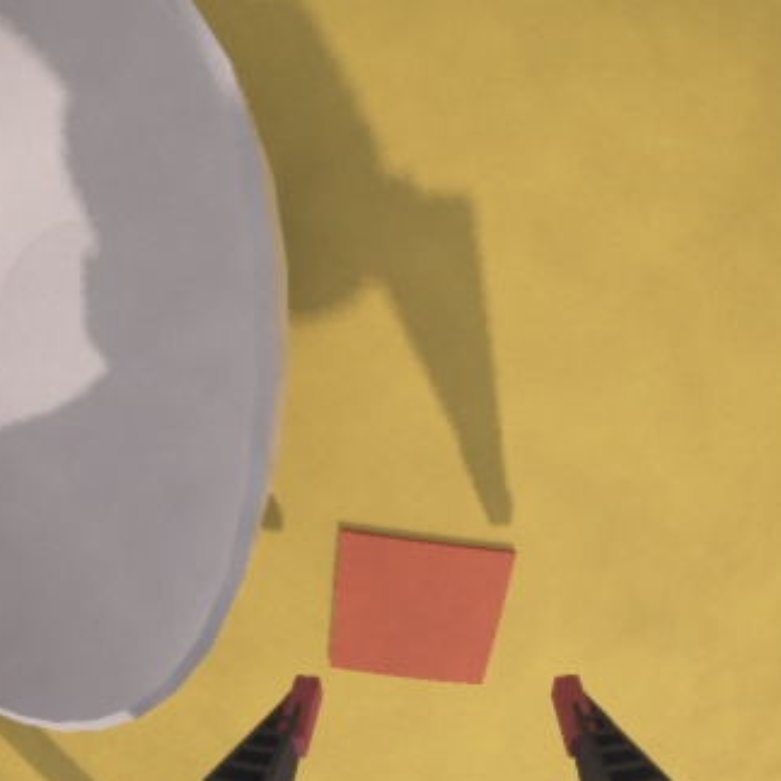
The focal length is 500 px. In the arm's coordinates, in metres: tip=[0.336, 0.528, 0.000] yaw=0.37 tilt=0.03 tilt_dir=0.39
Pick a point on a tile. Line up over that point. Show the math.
Tile: at (417, 605)
Going straight down, the gripper lands at: (434, 620)
Error right in the picture ≈ -0.005 m
Error up in the picture ≈ 0.005 m
Picture right, in the arm's axes = (cos(yaw), sin(yaw)) = (cos(0.37), sin(0.37)) = (0.932, 0.362)
Picture up, in the arm's axes = (-sin(yaw), cos(yaw)) = (-0.362, 0.932)
Move = error right × picture right + error up × picture up = -0.005 × (0.932, 0.362) + 0.005 × (-0.362, 0.932) = (-0.006, 0.003) m
Goal = tip + move = (0.336, 0.528) + (-0.006, 0.003) = (0.330, 0.531) m
Distance to move = √((-0.006)² + 0.003²) = 0.007 m
Lined up before moving (within 0.02 m)? 0.007 < 0.02, so yes
